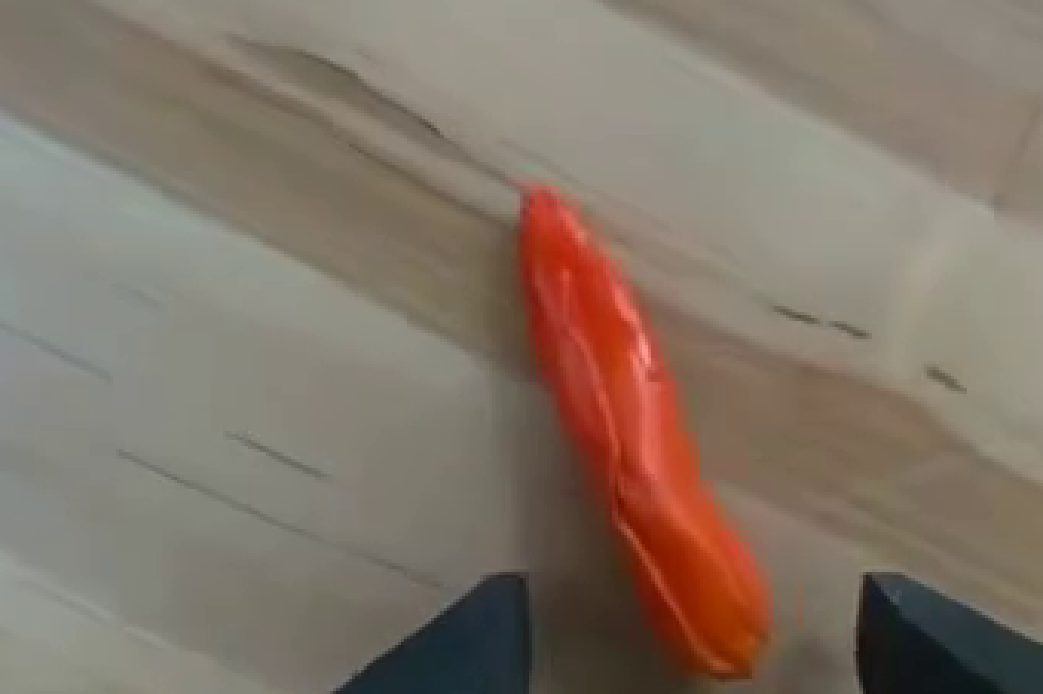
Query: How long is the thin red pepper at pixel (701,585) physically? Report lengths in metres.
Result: roughly 0.06 m
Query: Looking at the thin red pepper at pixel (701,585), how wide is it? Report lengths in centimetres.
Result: roughly 1 cm
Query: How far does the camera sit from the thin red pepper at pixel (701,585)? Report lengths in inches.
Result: roughly 4 in
